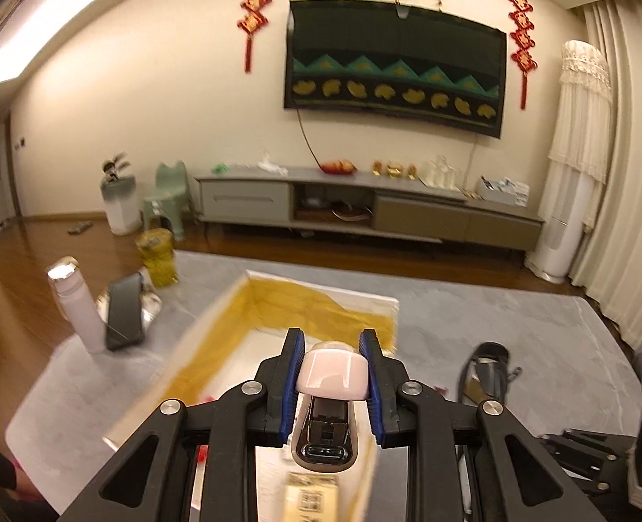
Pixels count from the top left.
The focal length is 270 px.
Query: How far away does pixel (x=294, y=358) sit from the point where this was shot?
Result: 0.10 metres
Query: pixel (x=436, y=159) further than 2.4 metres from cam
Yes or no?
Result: no
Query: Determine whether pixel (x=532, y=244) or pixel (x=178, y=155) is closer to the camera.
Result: pixel (x=532, y=244)
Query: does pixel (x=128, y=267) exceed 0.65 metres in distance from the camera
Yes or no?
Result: yes
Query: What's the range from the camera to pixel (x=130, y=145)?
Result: 1.79 metres
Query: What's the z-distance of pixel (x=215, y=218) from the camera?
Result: 1.69 metres
